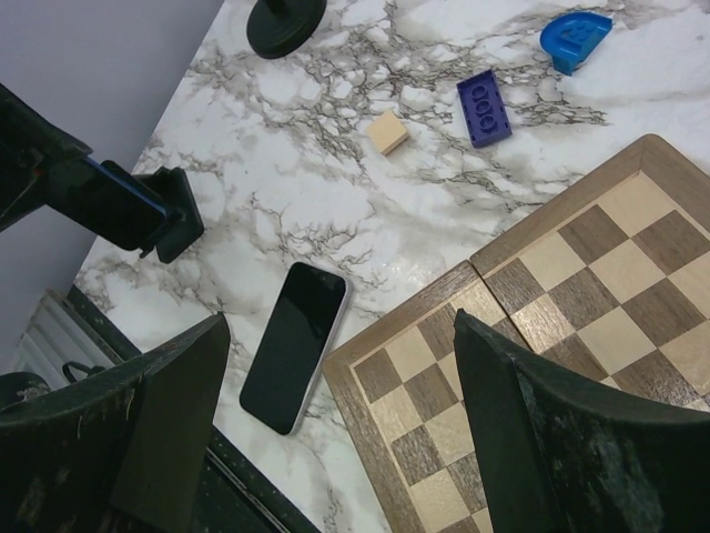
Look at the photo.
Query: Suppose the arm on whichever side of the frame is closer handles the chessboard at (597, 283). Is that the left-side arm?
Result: No.
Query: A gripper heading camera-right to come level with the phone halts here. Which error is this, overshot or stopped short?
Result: Overshot.
